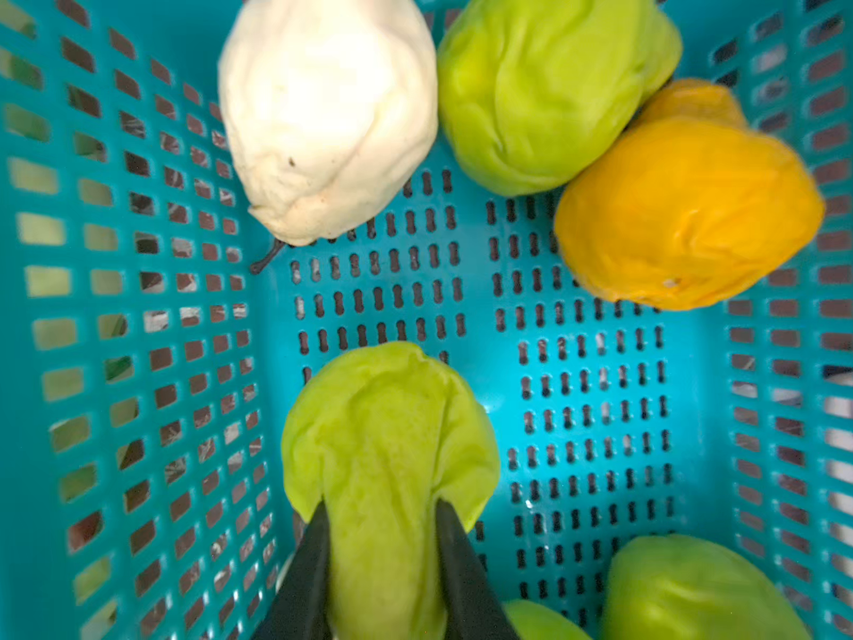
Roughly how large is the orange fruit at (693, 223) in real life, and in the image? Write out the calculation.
Actual size ≈ 6.1 cm
Opposite edges: (611, 146), (756, 282)
Apparent size = sqrt((756 - 611)^2 + (282 - 146)^2) = 199 px
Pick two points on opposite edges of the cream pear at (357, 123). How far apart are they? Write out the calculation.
Actual size ≈ 6.5 cm
Opposite edges: (223, 123), (438, 123)
Apparent size = 438 - 223 = 215 px
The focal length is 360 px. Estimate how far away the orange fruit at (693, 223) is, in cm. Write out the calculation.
Distance from the camera = focal length * actual size / apparent size = 360 * 6.1 / 199 = 11.0 cm
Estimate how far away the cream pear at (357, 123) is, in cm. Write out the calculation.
Distance from the camera = focal length * actual size / apparent size = 360 * 6.5 / 215 = 10.9 cm
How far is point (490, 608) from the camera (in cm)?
6.2
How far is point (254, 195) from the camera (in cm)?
12.4
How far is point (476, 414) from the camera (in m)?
0.102
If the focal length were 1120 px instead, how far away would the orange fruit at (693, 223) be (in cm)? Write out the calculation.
Distance from the camera = focal length * actual size / apparent size = 1120 * 6.1 / 199 = 34.3 cm
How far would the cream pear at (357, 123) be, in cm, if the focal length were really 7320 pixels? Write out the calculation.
Distance from the camera = focal length * actual size / apparent size = 7320 * 6.5 / 215 = 221.3 cm
